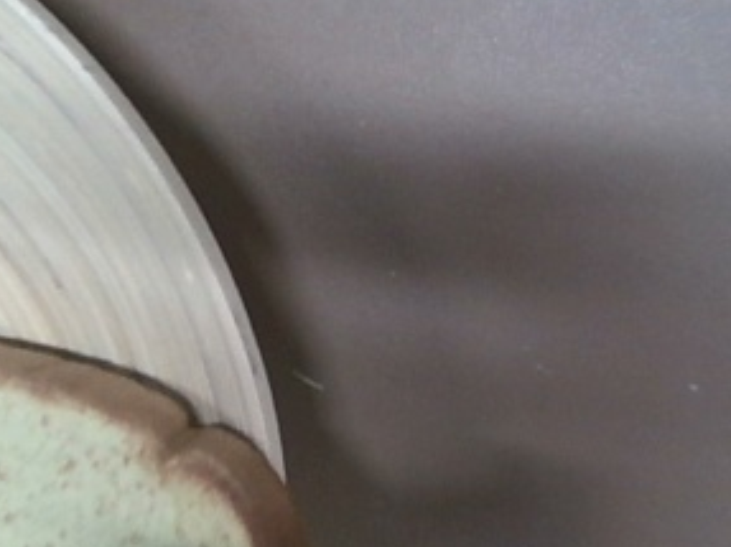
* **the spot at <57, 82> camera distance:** 0.22 m
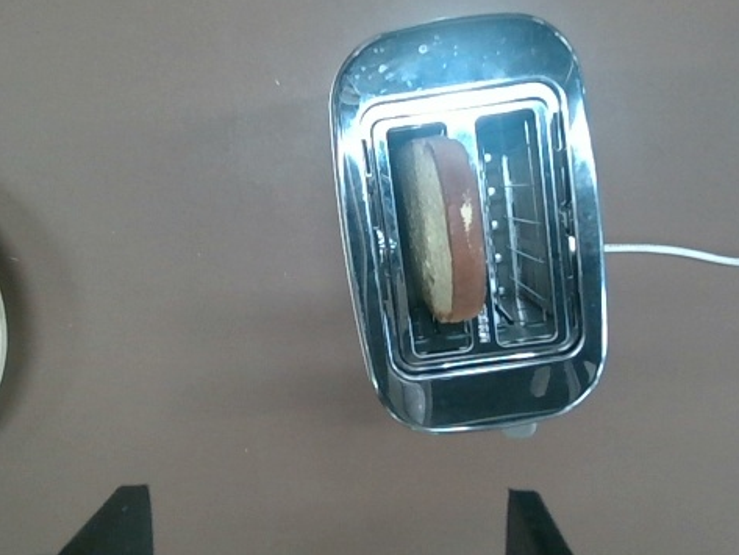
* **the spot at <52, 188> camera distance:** 0.55 m
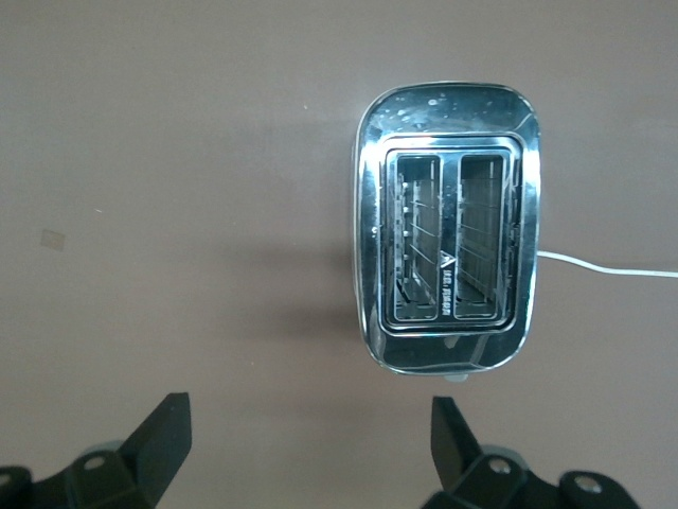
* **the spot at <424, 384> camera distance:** 0.57 m
